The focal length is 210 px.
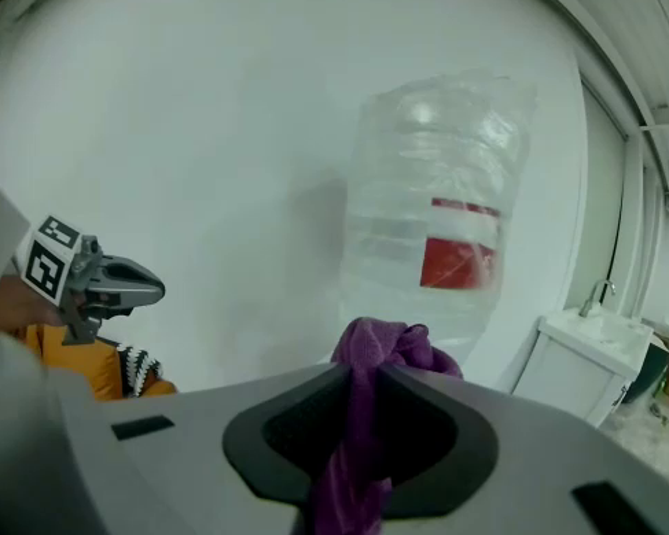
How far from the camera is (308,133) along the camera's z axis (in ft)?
1.652

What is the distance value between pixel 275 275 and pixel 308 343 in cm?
23.3

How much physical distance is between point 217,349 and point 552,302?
1528 mm

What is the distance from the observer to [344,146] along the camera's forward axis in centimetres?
51.7

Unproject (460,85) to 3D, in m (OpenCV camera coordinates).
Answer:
(0.158, -0.246, 0.189)

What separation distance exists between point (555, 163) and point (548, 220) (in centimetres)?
27.9

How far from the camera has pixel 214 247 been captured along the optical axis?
548 millimetres

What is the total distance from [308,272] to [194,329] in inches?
16.20

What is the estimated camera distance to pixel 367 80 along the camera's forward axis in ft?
1.559

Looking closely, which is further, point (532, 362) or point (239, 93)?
point (532, 362)

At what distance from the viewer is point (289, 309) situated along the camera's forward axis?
60.1 cm

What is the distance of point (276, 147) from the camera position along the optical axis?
19.90 inches

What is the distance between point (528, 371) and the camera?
76.1 cm

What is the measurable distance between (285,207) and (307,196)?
6.5cm

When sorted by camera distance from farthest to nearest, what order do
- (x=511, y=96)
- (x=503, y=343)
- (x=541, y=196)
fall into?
1. (x=503, y=343)
2. (x=541, y=196)
3. (x=511, y=96)

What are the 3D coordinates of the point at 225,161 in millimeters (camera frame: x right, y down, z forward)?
(-296, -277, 501)

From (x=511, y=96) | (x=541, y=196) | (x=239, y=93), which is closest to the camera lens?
(x=511, y=96)

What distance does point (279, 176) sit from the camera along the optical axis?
1.715 feet

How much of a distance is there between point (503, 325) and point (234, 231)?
1075mm

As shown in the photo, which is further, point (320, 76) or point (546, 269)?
point (546, 269)

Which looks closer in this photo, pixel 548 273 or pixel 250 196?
pixel 250 196

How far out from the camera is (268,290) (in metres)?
0.584

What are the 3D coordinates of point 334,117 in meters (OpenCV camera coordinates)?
(-0.013, -0.410, 0.497)
